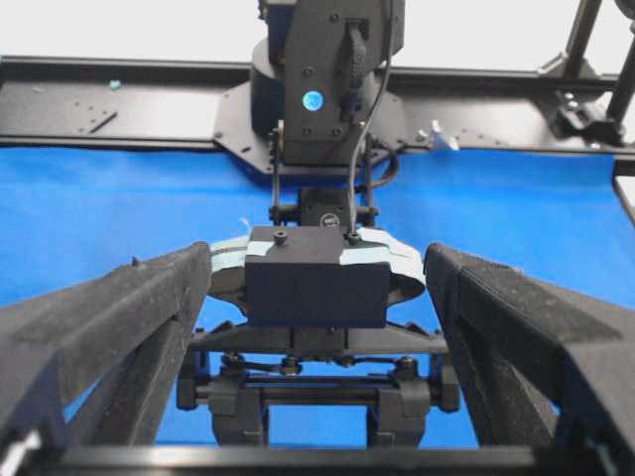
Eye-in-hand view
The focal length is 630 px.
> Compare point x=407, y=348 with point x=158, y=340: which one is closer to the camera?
point x=158, y=340
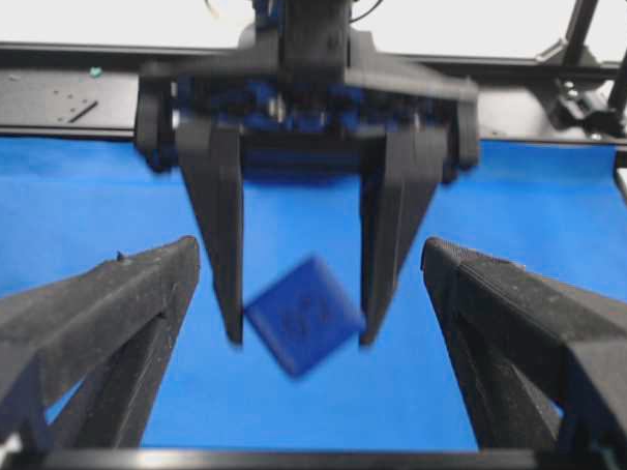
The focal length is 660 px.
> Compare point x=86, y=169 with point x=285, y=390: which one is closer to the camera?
point x=285, y=390
